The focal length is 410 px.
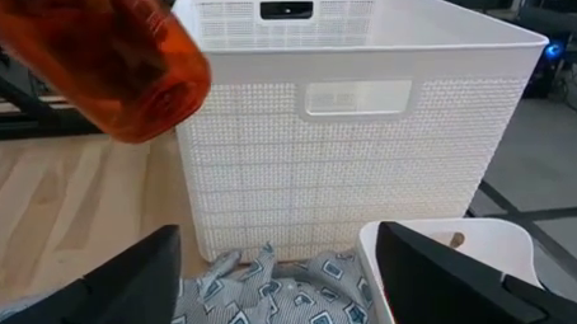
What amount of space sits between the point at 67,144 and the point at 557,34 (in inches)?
149.63

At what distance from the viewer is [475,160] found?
37.5 cm

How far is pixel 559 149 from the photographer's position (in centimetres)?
262.9

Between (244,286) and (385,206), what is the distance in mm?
170

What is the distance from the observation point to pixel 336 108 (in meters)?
0.328

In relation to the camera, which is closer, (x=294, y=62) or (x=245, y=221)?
(x=294, y=62)

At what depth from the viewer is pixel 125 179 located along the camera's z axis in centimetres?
53.5

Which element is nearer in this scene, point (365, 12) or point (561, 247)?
point (365, 12)

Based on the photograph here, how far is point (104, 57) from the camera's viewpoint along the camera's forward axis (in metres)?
0.107

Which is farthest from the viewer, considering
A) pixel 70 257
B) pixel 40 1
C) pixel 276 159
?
pixel 70 257

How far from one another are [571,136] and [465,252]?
2.954m

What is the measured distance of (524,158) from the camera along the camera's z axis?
2499mm

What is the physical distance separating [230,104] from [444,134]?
0.583 feet

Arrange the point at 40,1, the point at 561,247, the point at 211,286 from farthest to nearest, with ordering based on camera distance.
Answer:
1. the point at 561,247
2. the point at 211,286
3. the point at 40,1

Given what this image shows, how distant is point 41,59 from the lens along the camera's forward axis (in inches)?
4.03

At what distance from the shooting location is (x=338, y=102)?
0.324 m

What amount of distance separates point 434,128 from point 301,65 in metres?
0.126

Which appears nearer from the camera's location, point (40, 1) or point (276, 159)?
point (40, 1)

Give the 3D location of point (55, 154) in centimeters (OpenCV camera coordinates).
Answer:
(-34.7, -1.2, 58.5)

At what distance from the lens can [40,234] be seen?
431 millimetres

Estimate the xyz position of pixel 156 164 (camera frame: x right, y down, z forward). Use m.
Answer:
(-0.187, 0.004, 0.573)

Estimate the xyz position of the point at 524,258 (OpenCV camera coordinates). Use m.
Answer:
(0.191, 0.079, 0.349)

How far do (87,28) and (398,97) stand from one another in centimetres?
26.2
